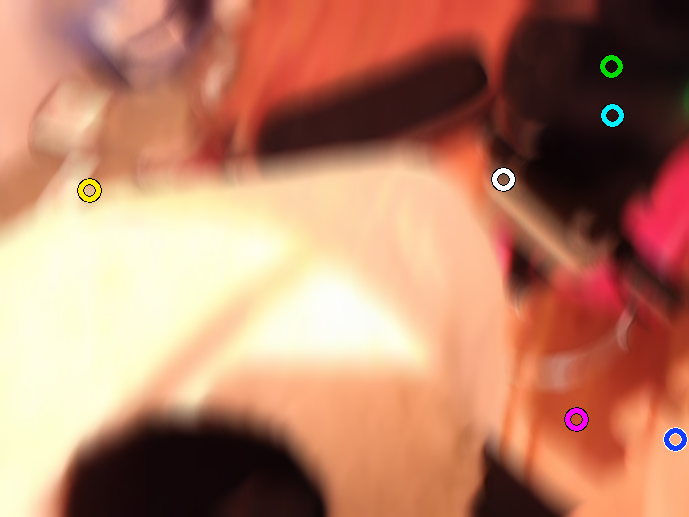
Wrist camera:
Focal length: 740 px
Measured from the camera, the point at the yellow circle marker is 67.8 cm away.
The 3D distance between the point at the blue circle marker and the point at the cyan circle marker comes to 24.9 cm.
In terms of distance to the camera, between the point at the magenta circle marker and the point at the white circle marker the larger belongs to the point at the magenta circle marker.
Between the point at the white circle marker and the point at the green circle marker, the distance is 7.6 cm.
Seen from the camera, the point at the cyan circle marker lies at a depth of 35.4 cm.
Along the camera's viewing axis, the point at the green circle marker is 34.4 cm out.
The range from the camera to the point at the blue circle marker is 48.8 cm.
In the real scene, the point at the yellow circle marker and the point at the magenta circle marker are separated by 46.0 cm, point to point.
